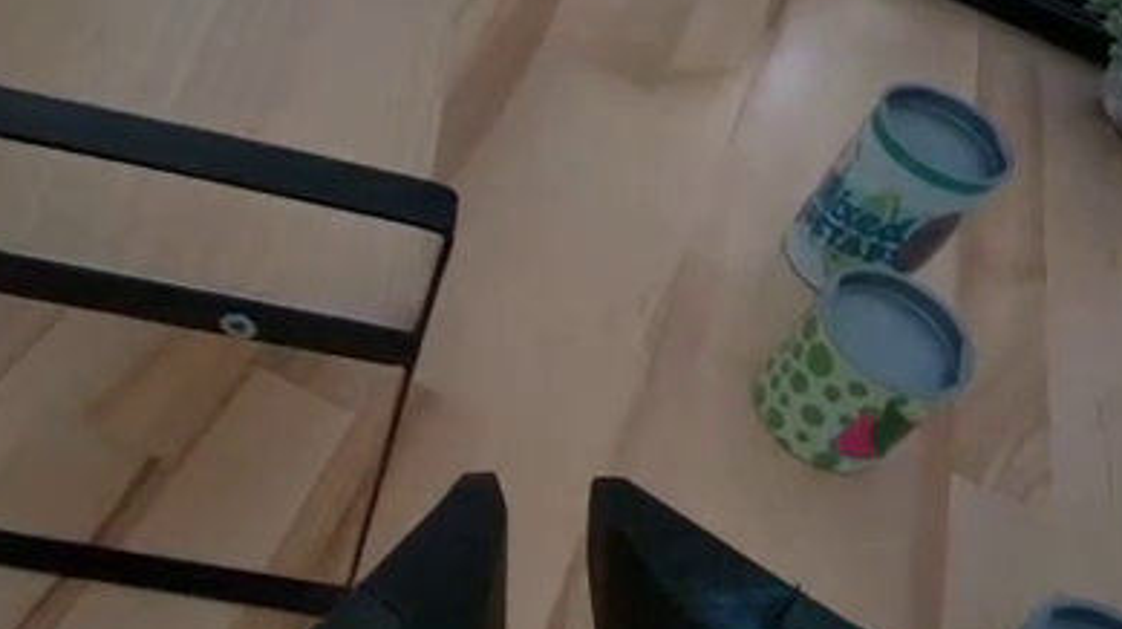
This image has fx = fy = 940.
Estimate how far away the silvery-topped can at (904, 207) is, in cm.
41.8
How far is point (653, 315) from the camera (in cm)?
41.6
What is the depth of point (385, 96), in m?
0.229
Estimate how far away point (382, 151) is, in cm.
21.8
